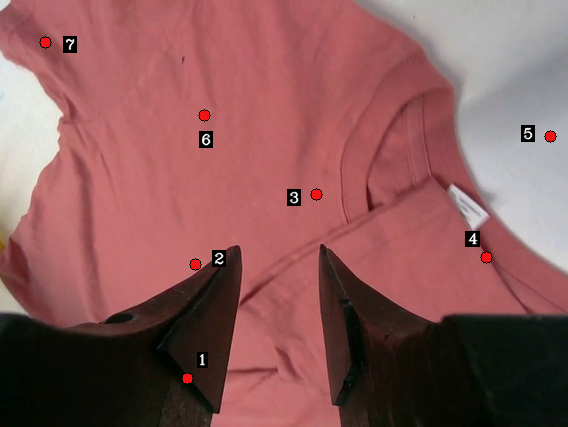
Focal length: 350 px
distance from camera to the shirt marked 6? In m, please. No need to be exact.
0.25
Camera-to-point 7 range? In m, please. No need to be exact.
0.29
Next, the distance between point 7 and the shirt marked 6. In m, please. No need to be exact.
0.16
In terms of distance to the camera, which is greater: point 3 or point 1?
point 3
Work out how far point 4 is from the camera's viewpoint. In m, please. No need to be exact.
0.20
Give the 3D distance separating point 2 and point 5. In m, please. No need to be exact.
0.28
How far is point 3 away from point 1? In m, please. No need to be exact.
0.18
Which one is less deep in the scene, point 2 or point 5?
point 5
